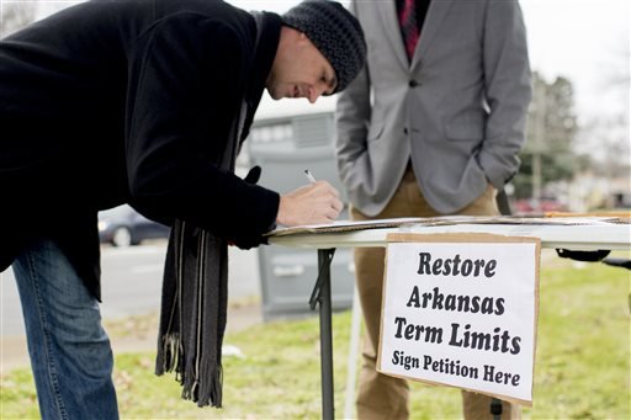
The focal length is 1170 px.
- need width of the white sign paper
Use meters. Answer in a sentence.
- The width across the white sign paper works out to 0.38 m.
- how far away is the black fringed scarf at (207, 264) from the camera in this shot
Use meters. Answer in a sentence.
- From where the picture was taken, the black fringed scarf at (207, 264) is about 2.94 m away.
